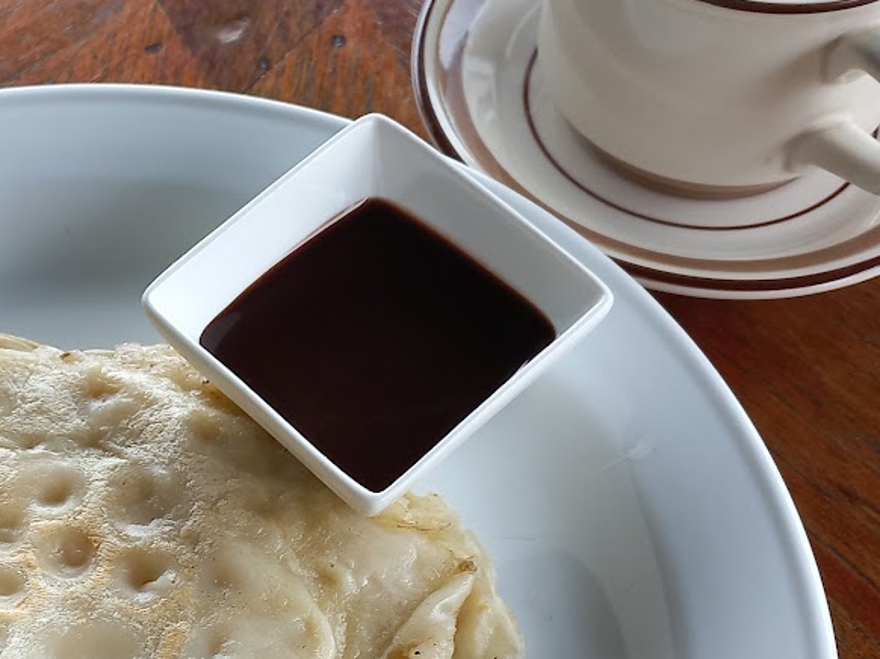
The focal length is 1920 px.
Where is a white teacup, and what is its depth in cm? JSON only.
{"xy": [755, 47], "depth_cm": 40.4}
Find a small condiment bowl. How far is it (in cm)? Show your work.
Pixel: (306, 224)
Edges: (141, 301), (596, 277)
Size in pixels = sqrt((596 - 141)**2 + (301 - 277)**2) = 456 px
True size ~ 9.4 cm
Distance = focal length * true size / size in pixels = 1920 * 9.4 / 456 = 39.6 cm
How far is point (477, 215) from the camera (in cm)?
39.7
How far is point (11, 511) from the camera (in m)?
0.39
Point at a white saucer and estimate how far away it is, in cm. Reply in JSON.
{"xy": [663, 221], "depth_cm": 44.6}
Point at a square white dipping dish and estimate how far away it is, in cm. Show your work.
Pixel: (372, 306)
Edges: (150, 321), (610, 290)
Size in pixels = sqrt((610 - 150)**2 + (321 - 290)**2) = 461 px
True size ~ 9.4 cm
Distance = focal length * true size / size in pixels = 1920 * 9.4 / 461 = 39.1 cm
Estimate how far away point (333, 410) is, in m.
0.39
